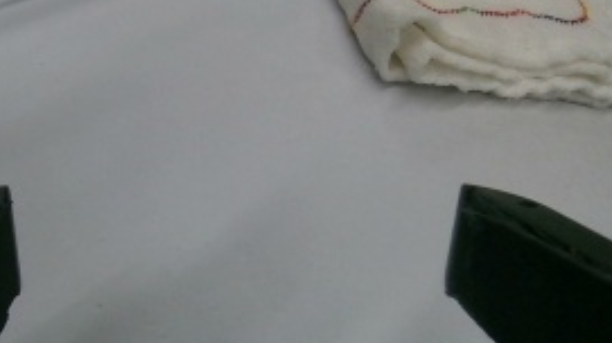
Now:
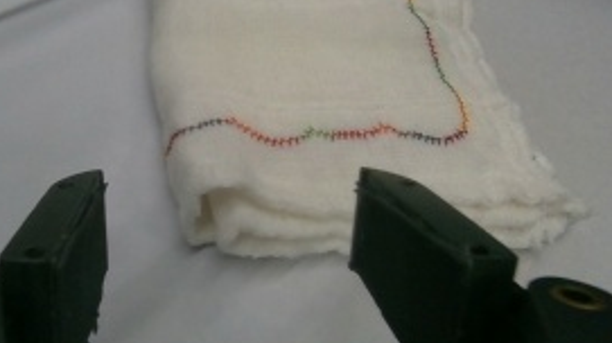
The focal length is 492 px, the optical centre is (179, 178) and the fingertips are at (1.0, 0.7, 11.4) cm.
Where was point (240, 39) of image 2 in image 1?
out of view
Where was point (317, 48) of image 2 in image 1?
out of view
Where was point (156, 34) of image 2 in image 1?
out of view
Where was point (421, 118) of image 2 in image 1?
[549, 7]
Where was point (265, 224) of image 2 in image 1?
[448, 55]
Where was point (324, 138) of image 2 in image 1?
[476, 13]
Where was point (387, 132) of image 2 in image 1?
[523, 14]
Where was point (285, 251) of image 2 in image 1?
[460, 82]
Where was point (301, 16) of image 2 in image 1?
out of view
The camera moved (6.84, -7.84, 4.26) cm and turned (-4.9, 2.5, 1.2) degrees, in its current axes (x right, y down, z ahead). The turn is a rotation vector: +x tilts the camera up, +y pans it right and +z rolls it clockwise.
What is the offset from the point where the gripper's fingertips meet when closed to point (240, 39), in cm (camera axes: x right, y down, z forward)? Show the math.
In image 1: out of view, so can't triangulate
Depth ~ 17.9 cm
Right of the camera = (x - centre x) * depth / focal length = (240 - 179) * 17.9 / 492 = 2.2 cm
Down from the camera = (y - centre y) * depth / focal length = (39 - 178) * 17.9 / 492 = -5.1 cm
From the fingertips = (right, down, depth) - fingertips = (2.2, -5.1, 17.9) - (1.0, 0.7, 11.4) = (1.2, -5.8, 6.5) cm
Would closing now pinch that exact spot? no
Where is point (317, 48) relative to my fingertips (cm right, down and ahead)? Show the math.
In image 1: out of view, so can't triangulate
Depth ~ 18.1 cm
Right of the camera = (x - centre x) * depth / focal length = (317 - 179) * 18.1 / 492 = 5.1 cm
Down from the camera = (y - centre y) * depth / focal length = (48 - 178) * 18.1 / 492 = -4.8 cm
From the fingertips = (right, down, depth) - fingertips = (5.1, -4.8, 18.1) - (1.0, 0.7, 11.4) = (4.1, -5.5, 6.7) cm
Would closing now pinch that exact spot? no
